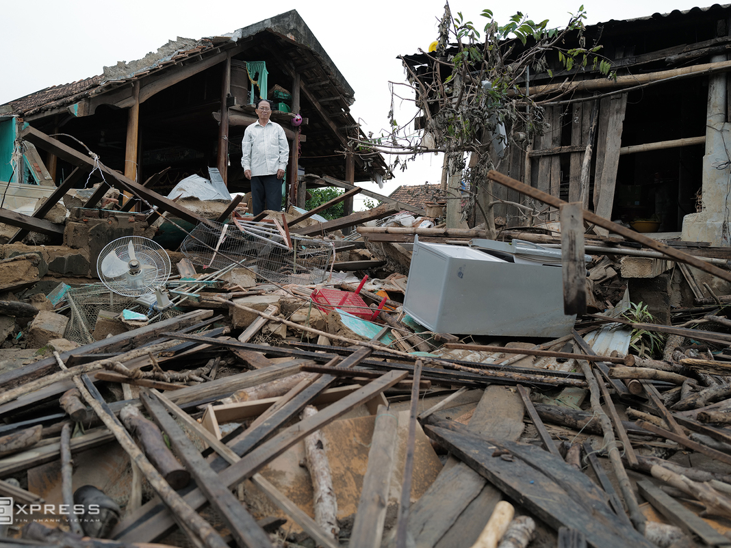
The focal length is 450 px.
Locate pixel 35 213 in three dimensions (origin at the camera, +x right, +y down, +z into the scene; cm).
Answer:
(-453, -83, 617)

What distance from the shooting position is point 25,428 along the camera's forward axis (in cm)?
247

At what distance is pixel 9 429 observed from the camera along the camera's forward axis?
96.2 inches

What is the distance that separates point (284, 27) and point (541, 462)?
10583 mm

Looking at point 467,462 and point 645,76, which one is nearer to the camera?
point 467,462

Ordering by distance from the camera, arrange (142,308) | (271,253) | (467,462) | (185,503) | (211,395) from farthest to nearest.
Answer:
(271,253) > (142,308) > (211,395) > (467,462) > (185,503)

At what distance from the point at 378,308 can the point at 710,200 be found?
5.38m

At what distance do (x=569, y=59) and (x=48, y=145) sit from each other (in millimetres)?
6303

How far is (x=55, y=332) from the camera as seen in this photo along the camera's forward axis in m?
4.43

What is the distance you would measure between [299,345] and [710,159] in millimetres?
6813

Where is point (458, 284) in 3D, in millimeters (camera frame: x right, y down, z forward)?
(920, 103, 4542)

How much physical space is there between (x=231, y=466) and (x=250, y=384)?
3.88 ft

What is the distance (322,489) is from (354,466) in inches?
15.6

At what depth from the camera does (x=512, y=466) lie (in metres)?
2.41

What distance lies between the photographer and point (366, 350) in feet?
12.5

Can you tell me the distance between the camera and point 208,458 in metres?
2.28

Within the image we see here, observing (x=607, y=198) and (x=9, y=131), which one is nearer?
(x=607, y=198)

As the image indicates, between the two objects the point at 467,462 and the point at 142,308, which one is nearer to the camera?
the point at 467,462

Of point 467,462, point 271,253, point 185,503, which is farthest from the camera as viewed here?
point 271,253

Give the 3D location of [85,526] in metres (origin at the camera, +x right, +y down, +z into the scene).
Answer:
(-1.18, 1.06, 1.89)

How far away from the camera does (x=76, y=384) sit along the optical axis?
2823mm

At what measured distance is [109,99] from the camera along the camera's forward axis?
8.26m

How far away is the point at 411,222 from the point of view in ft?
30.7
